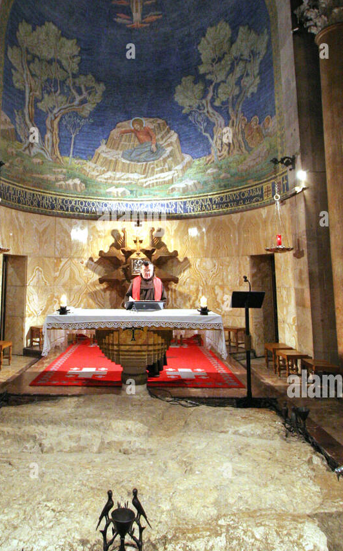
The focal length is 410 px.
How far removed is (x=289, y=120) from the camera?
9.46m

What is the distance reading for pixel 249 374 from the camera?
20.9ft

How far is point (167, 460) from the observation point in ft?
14.4

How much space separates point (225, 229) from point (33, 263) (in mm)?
5766

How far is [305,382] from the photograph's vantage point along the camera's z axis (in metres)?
7.73

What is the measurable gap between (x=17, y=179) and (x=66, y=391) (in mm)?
6418

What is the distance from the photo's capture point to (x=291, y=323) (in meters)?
9.78

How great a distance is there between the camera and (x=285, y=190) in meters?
9.82

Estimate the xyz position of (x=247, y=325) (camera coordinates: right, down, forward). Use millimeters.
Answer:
(1083, 713, 6124)

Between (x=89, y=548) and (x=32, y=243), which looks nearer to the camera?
(x=89, y=548)

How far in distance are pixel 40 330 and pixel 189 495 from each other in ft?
26.3

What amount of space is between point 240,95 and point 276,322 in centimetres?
656

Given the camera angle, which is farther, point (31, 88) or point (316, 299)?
point (31, 88)

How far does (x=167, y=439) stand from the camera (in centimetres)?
497

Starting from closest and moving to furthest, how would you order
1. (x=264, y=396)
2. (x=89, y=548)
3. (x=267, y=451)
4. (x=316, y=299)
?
(x=89, y=548)
(x=267, y=451)
(x=264, y=396)
(x=316, y=299)

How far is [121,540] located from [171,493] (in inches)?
48.2

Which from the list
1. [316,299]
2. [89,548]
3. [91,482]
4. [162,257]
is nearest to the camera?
[89,548]

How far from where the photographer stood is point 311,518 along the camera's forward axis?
131 inches

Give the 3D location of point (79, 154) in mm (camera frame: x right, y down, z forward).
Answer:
(-3027, -3985, 12898)

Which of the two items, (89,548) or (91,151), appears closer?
(89,548)

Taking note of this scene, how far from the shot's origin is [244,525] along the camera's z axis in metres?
3.21

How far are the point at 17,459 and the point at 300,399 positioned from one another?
15.5 feet

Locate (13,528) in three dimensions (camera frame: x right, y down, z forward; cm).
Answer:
(-118, 187, 305)
